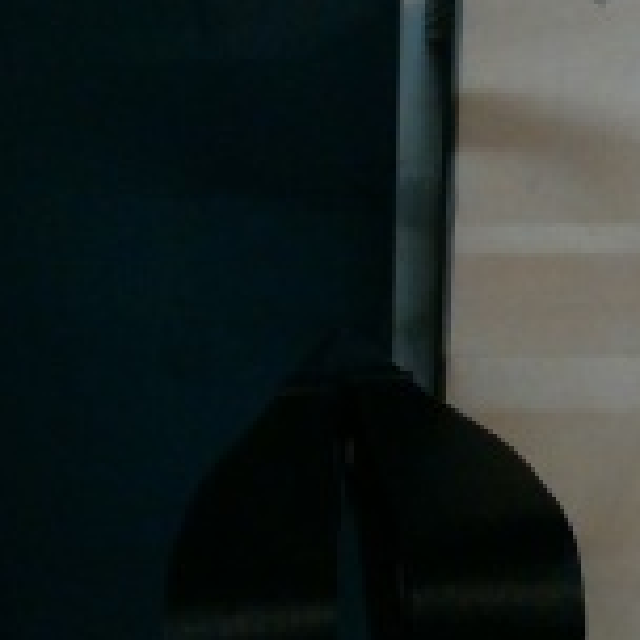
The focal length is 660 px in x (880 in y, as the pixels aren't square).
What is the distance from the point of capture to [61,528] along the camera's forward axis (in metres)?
0.257

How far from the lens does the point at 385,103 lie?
0.221 m

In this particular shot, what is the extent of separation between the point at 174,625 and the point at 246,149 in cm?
16.9

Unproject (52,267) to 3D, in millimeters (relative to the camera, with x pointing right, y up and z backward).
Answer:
(-96, 14, -236)

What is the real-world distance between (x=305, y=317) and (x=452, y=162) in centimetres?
12.3

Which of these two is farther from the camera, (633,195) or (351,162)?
(351,162)

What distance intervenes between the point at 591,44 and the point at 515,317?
0.130 feet

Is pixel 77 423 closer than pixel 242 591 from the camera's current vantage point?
No

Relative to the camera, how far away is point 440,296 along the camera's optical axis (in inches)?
5.04

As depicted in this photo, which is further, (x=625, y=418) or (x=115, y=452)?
(x=115, y=452)

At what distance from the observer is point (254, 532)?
0.078 m

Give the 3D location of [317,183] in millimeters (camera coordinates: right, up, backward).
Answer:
(-1, 36, -228)

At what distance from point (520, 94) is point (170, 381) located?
0.163 meters

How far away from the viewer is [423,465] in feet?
0.294

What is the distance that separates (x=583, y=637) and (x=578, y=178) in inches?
2.67

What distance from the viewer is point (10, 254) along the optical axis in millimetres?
235

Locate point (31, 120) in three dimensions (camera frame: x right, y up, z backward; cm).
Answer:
(-10.0, 5.2, -22.5)

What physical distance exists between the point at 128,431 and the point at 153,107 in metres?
0.091

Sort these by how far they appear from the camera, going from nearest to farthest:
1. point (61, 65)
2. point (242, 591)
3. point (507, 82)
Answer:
point (242, 591)
point (507, 82)
point (61, 65)

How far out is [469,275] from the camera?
0.407 ft

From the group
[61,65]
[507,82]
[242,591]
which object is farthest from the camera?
[61,65]

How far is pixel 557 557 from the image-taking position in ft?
0.240

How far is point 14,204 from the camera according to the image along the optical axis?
0.760 feet
